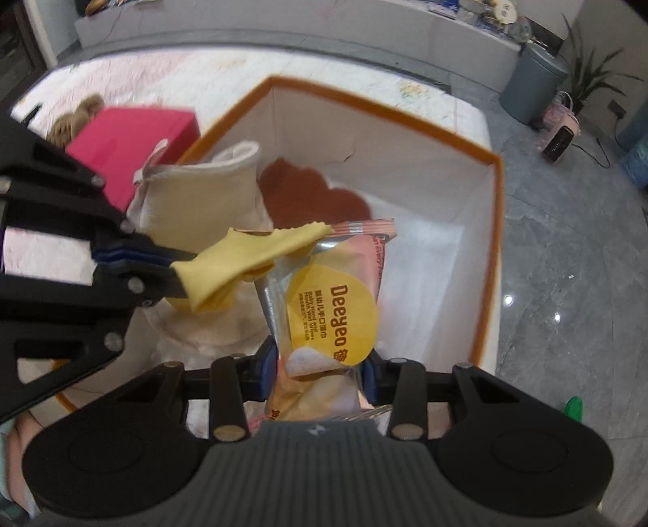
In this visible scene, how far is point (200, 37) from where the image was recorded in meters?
1.296

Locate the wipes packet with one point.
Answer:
[332, 308]

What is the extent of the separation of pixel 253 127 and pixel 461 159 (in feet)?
0.584

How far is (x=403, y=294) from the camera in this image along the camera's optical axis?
265mm

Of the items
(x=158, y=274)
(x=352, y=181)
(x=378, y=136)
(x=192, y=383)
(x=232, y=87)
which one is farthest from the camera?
(x=232, y=87)

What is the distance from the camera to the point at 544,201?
92.3 centimetres

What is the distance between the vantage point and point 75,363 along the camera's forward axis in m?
0.073

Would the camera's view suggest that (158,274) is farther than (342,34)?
No

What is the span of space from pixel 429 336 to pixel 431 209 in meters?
0.120

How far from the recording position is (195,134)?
20.7cm

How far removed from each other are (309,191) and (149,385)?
0.791 feet

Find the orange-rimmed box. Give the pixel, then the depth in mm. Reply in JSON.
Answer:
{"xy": [492, 211], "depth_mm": 191}

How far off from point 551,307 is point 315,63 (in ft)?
2.978

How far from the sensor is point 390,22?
111.8cm

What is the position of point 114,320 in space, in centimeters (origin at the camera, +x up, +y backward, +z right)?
(-1.8, -9.6, -8.0)

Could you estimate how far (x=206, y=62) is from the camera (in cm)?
42.6

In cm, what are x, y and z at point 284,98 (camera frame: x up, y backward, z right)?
(15.2, -23.4, -3.3)

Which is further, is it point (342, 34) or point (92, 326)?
point (342, 34)

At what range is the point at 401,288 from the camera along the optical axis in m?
0.267
